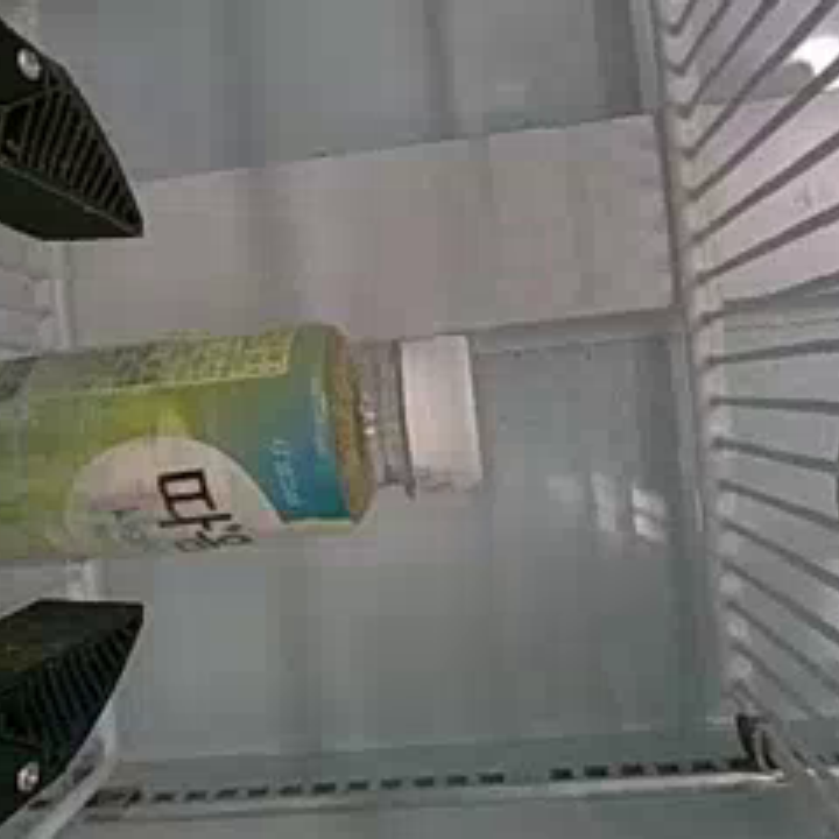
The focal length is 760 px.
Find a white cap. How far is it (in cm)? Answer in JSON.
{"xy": [435, 358], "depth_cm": 18.5}
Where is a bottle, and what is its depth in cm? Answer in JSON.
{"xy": [176, 445], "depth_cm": 17.6}
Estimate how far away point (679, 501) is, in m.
0.337
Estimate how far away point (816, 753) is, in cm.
26.9
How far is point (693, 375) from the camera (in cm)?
31.5
